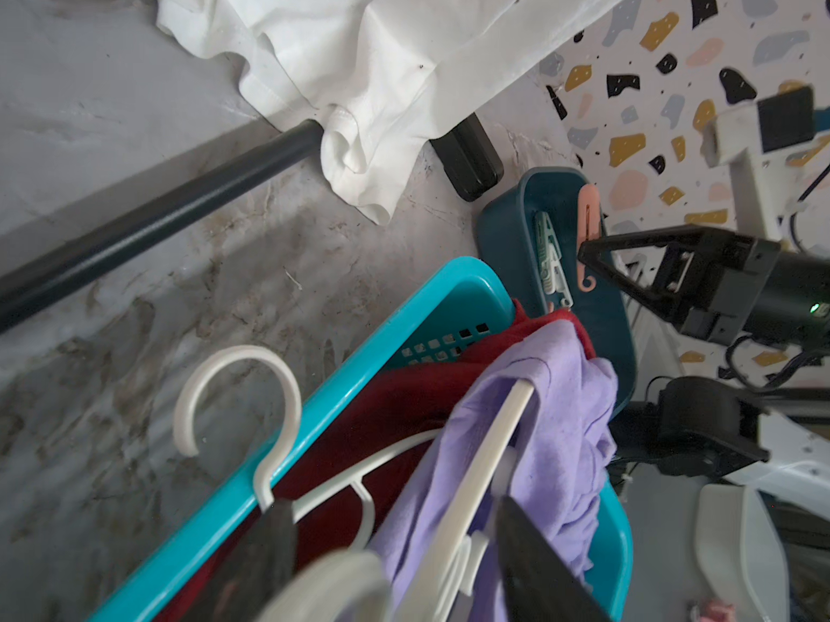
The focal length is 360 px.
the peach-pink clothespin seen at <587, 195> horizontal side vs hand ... Right.
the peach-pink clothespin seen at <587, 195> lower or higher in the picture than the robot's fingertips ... Higher.
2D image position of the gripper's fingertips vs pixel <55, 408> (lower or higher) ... Lower.
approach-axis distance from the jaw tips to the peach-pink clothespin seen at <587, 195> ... 26.0 cm.
